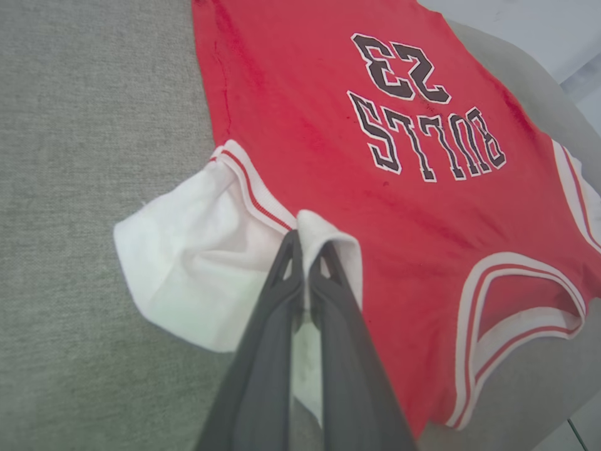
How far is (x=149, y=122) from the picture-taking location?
0.529ft

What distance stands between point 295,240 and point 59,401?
104 millimetres

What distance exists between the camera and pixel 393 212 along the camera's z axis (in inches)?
7.55

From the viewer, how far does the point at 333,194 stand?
181 mm

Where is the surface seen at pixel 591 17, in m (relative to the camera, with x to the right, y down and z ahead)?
(0.797, -0.572, 0.720)

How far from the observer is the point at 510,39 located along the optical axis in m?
0.74

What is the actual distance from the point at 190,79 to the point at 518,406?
28.8cm

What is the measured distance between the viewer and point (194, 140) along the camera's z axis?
0.17 m

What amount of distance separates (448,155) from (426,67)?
120 millimetres

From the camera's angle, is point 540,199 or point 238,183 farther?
point 540,199

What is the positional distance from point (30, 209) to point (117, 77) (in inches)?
3.29

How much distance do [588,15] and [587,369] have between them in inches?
39.78

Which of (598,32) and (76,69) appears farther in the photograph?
(598,32)

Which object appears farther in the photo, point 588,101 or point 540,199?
point 588,101

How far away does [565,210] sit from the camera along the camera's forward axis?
0.26 metres

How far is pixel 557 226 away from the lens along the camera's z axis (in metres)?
0.25

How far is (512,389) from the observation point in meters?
0.19

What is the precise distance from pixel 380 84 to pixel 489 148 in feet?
0.38

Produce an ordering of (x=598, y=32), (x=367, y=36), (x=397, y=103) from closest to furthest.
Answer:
(x=397, y=103) < (x=367, y=36) < (x=598, y=32)

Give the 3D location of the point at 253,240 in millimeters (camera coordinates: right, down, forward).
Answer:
(-21, 7, 144)

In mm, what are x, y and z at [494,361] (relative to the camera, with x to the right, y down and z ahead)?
(123, 87, 186)

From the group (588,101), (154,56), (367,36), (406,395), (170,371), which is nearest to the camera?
(170,371)

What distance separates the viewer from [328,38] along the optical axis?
0.843 feet
